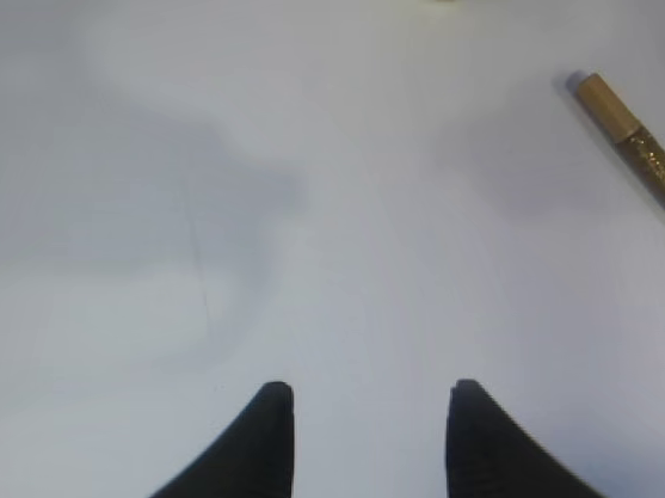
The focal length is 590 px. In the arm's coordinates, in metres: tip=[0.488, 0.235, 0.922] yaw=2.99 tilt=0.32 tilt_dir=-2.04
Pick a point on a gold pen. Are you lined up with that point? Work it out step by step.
Gold pen: pixel (634, 142)
Where the gripper would land: (332, 317)
Error right in the image ≈ 0.131 m
Error up in the image ≈ 0.078 m
Image right, in the arm's axes = (cos(yaw), sin(yaw)) = (cos(2.99), sin(2.99)) = (-0.989, 0.151)
Image up, in the arm's axes = (-sin(yaw), cos(yaw)) = (-0.151, -0.989)
Move = error right * image right + error up * image up = 0.131 * (-0.989, 0.151) + 0.078 * (-0.151, -0.989) = (-0.141, -0.057) m
New position = tip + move = (0.488, 0.235) + (-0.141, -0.057) = (0.347, 0.178) m
Distance to move = sqrt((-0.141)^2 + (-0.057)^2) = 0.152 m
Lined up (within 0.02 m)? 0.152 >= 0.02, so no
